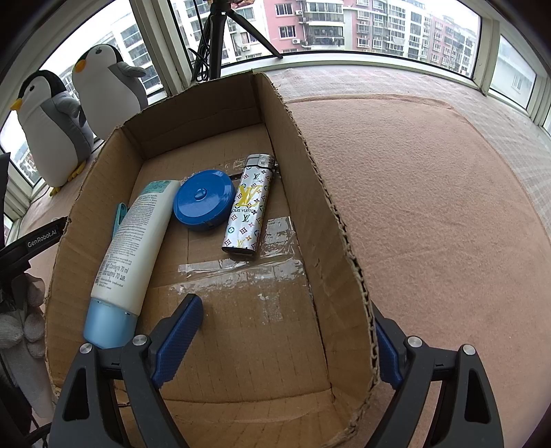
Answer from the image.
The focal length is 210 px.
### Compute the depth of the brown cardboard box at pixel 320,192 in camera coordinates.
0.100 m

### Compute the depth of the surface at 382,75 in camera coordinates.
0.359 m

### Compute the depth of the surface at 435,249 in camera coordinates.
0.152 m

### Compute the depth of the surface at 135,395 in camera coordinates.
0.042 m

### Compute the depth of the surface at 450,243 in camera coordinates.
0.151 m

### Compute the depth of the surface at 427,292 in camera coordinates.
0.137 m

